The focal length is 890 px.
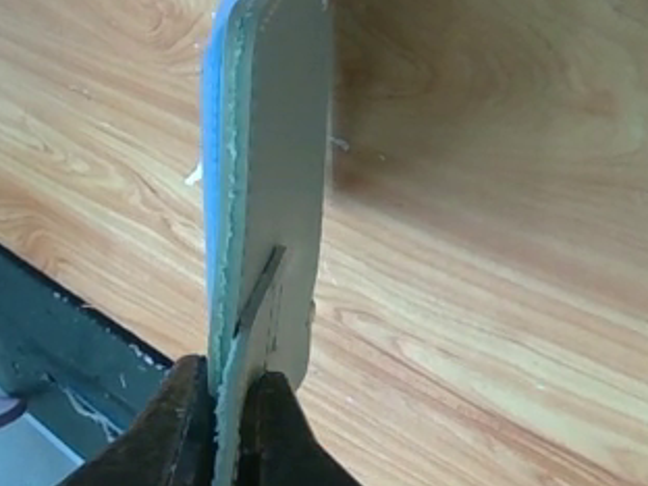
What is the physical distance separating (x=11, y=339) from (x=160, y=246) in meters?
0.210

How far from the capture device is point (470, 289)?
258 millimetres

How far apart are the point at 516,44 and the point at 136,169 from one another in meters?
0.187

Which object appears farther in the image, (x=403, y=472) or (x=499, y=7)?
(x=403, y=472)

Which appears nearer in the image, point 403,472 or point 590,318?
point 590,318

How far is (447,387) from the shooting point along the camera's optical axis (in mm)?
280

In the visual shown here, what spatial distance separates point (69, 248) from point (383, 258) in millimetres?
209

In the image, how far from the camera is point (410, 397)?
0.295m

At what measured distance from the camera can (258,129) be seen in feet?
0.377

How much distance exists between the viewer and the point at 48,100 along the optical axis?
1.265 ft

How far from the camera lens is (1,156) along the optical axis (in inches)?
17.40

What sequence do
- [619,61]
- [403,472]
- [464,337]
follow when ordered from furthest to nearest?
[403,472] → [464,337] → [619,61]

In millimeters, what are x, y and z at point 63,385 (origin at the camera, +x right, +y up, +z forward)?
(-149, -81, 497)

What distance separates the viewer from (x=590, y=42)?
8.02 inches

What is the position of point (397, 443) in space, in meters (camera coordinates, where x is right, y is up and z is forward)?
(0.025, -0.070, 0.309)

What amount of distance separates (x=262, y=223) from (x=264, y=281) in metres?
0.011

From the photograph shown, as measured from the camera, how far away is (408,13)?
235 mm

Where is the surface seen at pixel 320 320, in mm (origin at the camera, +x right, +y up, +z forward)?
(-2, -27, 310)

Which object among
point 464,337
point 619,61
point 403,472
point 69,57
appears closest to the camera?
point 619,61

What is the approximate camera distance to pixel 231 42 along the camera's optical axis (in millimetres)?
107

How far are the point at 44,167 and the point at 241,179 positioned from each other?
0.327m

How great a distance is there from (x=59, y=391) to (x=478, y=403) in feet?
1.004
